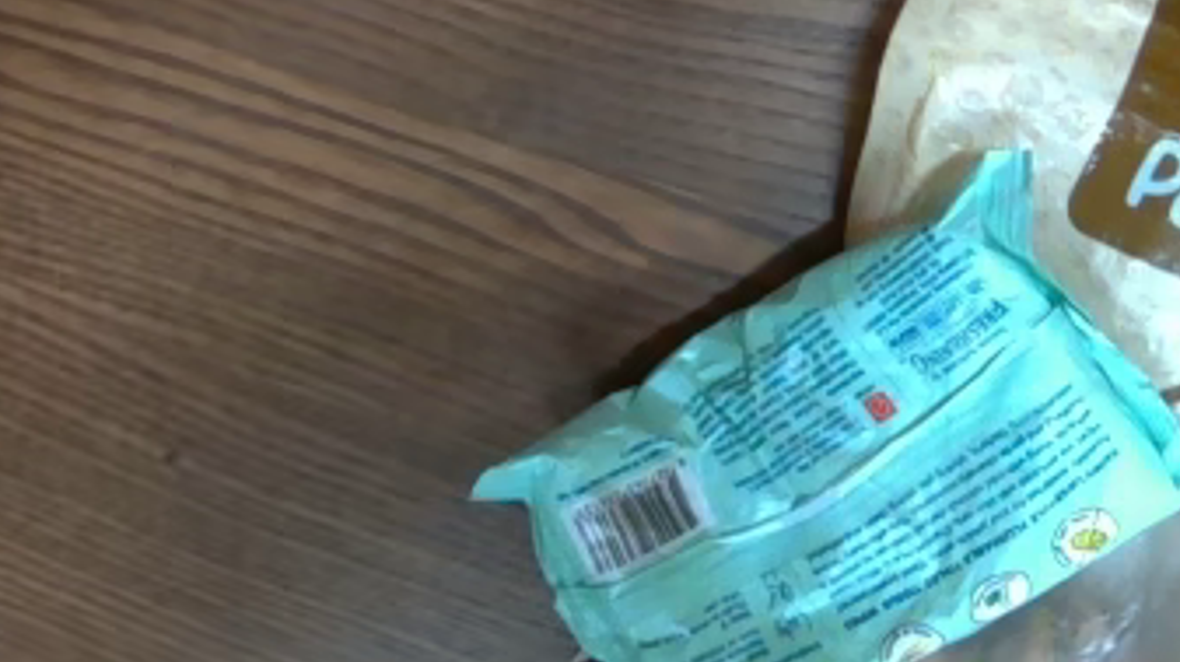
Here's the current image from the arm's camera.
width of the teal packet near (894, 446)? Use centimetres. roughly 7.4 cm
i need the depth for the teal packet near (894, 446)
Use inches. I'd say 8.4 in.
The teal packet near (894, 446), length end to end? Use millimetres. Around 114 mm long.
